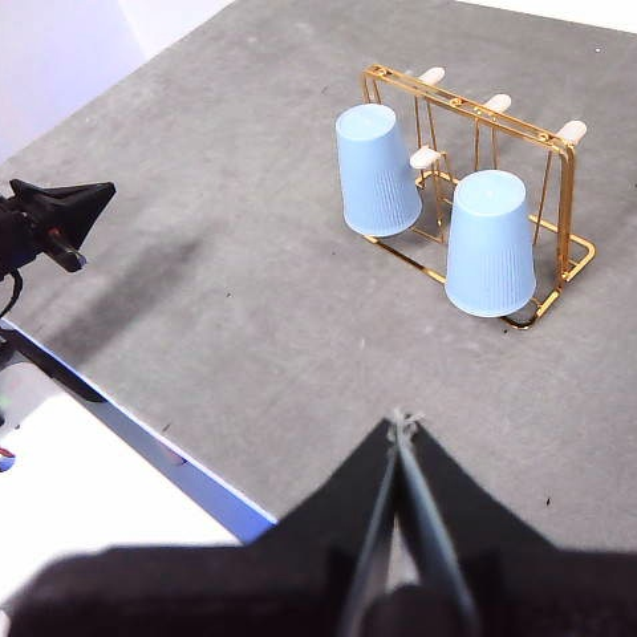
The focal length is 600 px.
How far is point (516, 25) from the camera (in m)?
0.87
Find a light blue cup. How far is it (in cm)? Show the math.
Pixel: (377, 179)
Endpoints: (372, 104), (385, 235)
Apparent size = √((385 − 372)² + (235 − 104)²) = 132 px
True size ≈ 11.7 cm
Distance from the camera = focal length × true size / apparent size = 600 × 11.7 / 132 = 53.2 cm
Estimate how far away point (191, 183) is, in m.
0.76
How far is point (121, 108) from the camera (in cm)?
88.0
